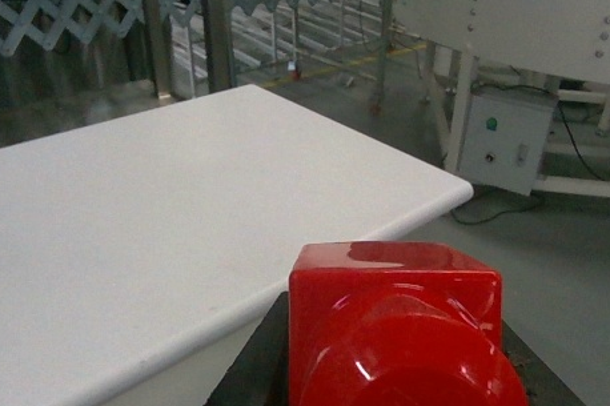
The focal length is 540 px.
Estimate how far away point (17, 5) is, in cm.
155.4
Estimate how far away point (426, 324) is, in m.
0.066
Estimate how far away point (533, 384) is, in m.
0.072
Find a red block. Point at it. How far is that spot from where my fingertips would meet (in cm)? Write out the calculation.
Where the fingertips would meet: at (373, 316), depth ~ 10.1 cm
Red block: at (393, 328), depth ~ 6.5 cm
Forward = object depth - fingertip depth = 6.5 - 10.1 = -3.6 cm
Right of the fingertips ~ -0.1 cm
Down from the fingertips ~ -0.7 cm
Distance = sqrt(forward**2 + right**2 + down**2) = sqrt((-3.6)**2 + (-0.1)**2 + (-0.7)**2) = 3.7 cm
